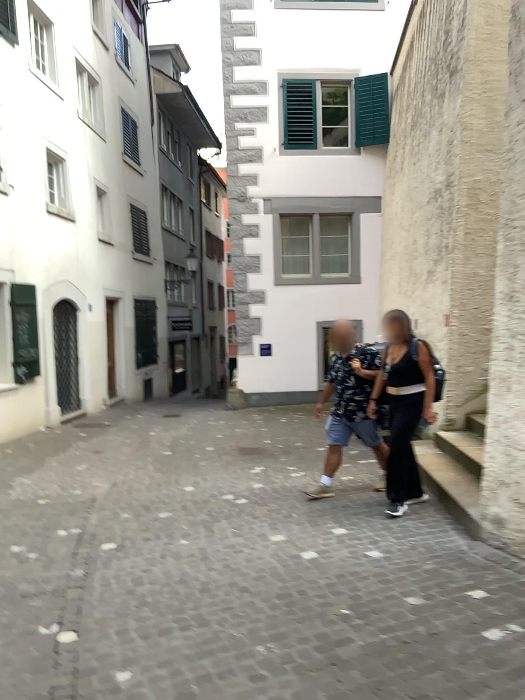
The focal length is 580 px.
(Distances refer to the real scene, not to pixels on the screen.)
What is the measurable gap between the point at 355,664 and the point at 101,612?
5.52 feet

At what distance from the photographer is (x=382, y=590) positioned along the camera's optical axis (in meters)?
3.28

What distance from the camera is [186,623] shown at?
324cm

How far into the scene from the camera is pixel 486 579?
3.27 m

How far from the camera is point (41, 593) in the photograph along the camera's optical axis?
154 inches

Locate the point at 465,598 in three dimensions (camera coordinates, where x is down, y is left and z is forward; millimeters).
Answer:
(1342, -1065, 3057)

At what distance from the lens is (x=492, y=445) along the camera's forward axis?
3869 mm

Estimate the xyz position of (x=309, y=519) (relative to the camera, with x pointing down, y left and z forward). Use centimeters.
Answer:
(145, -39, 477)

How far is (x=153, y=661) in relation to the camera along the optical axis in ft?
9.49

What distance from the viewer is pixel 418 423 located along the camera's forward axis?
4.68 m

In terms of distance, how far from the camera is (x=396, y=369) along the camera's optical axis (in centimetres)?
474

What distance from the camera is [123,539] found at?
4.93m

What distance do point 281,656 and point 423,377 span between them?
2.56 metres

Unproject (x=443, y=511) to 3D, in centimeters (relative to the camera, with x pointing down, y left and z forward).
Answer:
(130, -139, 448)

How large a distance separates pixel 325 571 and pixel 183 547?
1344mm
